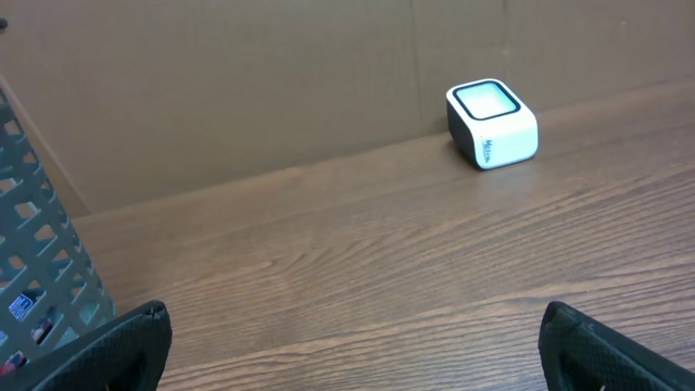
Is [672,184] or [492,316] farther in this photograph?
[672,184]

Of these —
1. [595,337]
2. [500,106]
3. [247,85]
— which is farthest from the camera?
[247,85]

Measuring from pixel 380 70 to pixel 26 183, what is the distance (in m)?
0.478

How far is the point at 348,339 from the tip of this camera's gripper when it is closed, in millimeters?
216

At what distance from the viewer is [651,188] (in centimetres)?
38.0

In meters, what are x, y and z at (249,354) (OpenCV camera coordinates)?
(-0.086, 0.135, 0.301)

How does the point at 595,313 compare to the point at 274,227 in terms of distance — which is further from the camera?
the point at 274,227

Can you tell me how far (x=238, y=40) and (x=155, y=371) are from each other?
21.98 inches

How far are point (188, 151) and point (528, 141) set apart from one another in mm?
549

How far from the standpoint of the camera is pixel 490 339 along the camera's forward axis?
0.268m

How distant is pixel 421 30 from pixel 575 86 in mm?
295

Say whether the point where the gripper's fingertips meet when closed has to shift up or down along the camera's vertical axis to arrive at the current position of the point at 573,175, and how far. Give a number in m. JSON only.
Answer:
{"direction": "up", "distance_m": 0.060}

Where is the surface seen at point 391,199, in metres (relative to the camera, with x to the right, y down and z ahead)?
(0.056, 0.003, 0.471)

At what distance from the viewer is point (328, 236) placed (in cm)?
42.6

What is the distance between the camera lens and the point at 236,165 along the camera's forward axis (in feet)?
2.110

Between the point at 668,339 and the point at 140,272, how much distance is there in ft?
1.717

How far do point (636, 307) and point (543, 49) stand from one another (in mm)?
466

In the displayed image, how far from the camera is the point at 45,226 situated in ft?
0.821

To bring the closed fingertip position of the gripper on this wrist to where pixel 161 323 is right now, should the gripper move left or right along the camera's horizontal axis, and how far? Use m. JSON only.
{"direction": "left", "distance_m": 0.044}

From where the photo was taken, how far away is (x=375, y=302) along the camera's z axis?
0.323 meters

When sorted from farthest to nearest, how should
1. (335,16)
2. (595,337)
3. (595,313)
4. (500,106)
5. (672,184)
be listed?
1. (335,16)
2. (500,106)
3. (672,184)
4. (595,313)
5. (595,337)

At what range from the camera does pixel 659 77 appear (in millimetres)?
615

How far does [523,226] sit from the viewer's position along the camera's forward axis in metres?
0.370

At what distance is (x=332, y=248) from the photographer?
40.6 centimetres

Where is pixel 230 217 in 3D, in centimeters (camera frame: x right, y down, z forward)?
(-17.4, 3.0, 51.8)

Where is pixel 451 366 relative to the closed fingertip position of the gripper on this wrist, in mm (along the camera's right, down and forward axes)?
(75, 90, 160)
